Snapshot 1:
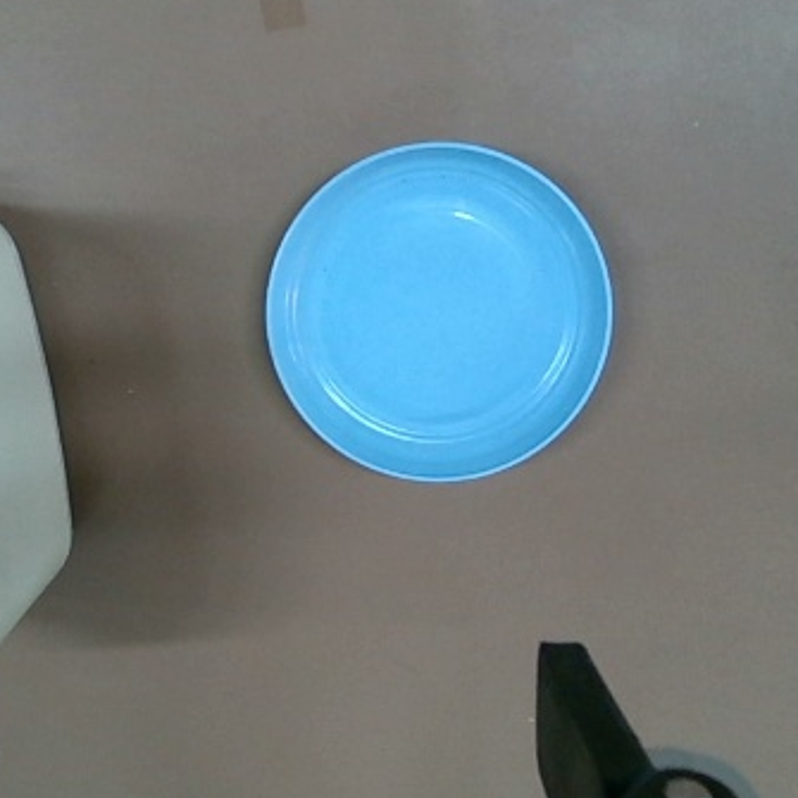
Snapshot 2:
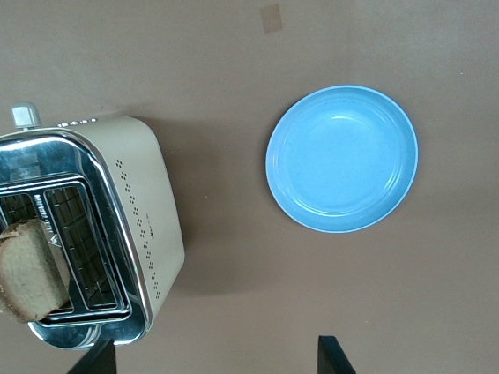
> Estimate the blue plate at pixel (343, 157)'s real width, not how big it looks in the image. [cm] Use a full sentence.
The blue plate at pixel (343, 157) is approximately 20.1 centimeters in width.
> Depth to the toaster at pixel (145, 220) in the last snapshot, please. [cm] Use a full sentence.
The estimated depth of the toaster at pixel (145, 220) in the last snapshot from the camera is 38.9 centimeters.
